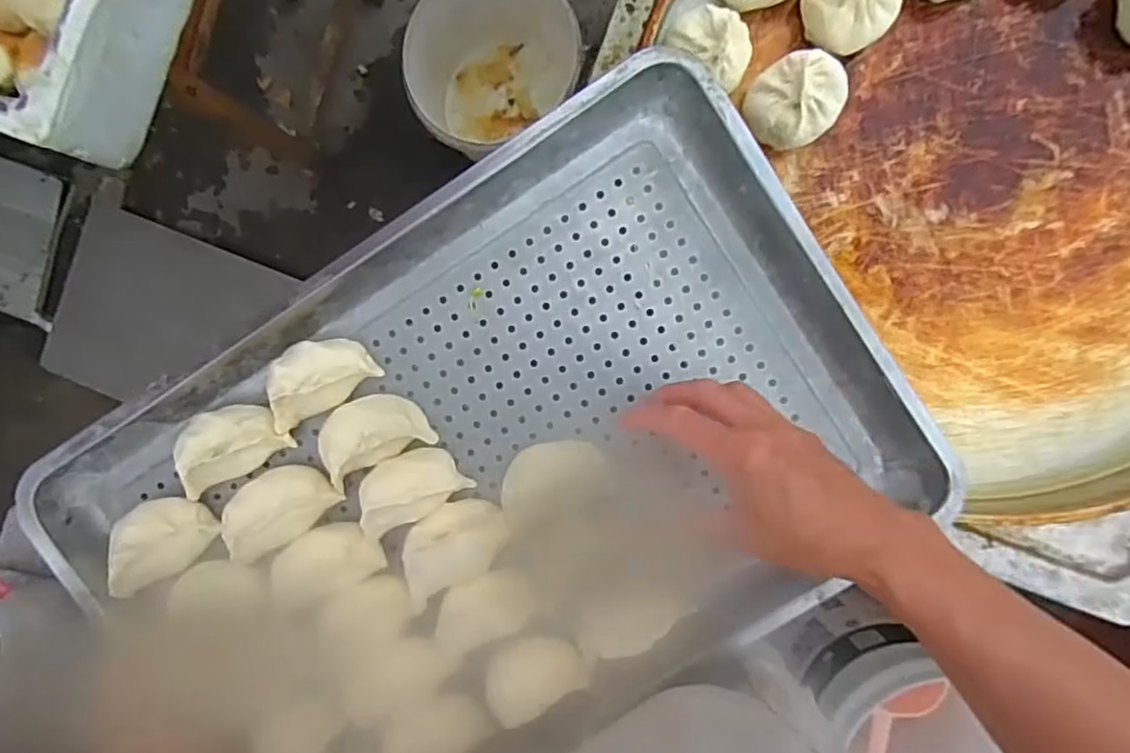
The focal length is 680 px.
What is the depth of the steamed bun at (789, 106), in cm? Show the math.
Opposite edges: (751, 131), (845, 68)
Physical size ≈ 8.6 cm
Size in the image = sqrt((845 - 751)^2 + (131 - 68)^2) = 113 px
Depth = focal length * physical size / size in the image = 680 * 8.6 / 113 = 51.8 cm
